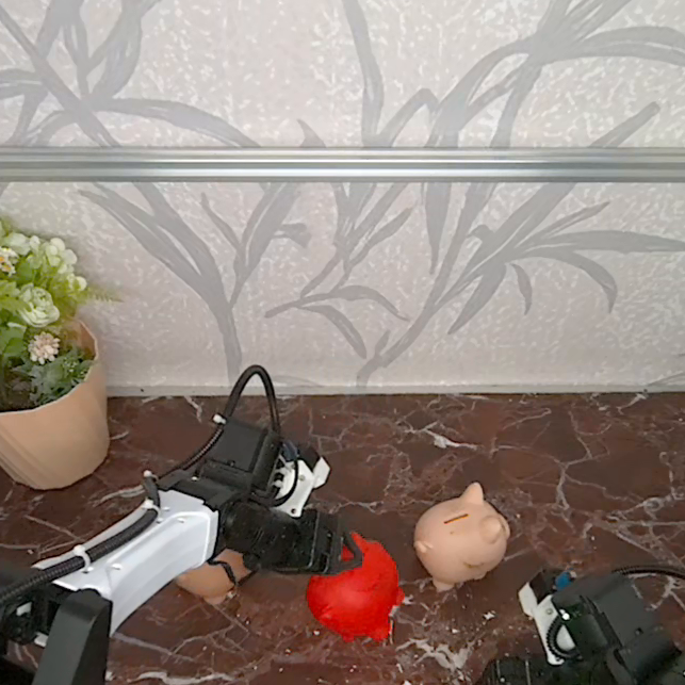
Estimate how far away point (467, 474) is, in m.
1.13
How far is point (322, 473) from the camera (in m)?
0.90
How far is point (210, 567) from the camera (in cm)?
78.1
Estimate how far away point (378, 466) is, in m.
1.15
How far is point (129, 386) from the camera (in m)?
1.27
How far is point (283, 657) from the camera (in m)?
0.95
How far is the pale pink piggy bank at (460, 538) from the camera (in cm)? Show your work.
Real size ~ 12.0 cm
Endpoints: (420, 566), (499, 509)
Size in the image = sqrt((499 - 420)**2 + (566 - 509)**2) = 97 px
Focal length ~ 780 px
Depth = focal length * real size / size in the image = 780 * 12.0 / 97 = 96.5 cm
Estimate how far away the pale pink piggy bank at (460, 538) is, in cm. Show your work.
Real size ~ 10.7 cm
Endpoints: (434, 502), (485, 573)
Size in the image = sqrt((485 - 434)**2 + (573 - 502)**2) = 87 px
Depth = focal length * real size / size in the image = 780 * 10.7 / 87 = 95.9 cm
